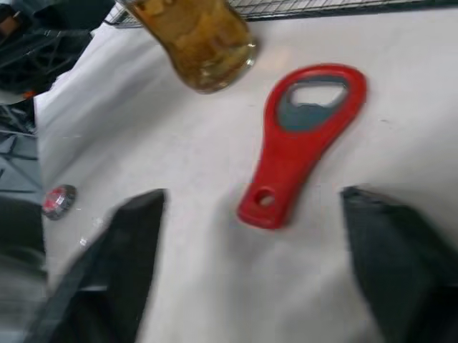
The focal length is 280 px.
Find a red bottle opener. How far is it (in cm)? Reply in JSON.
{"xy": [299, 131], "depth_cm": 12.7}
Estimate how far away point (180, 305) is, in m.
0.114
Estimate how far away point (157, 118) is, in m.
0.205
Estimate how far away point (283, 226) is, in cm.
11.2
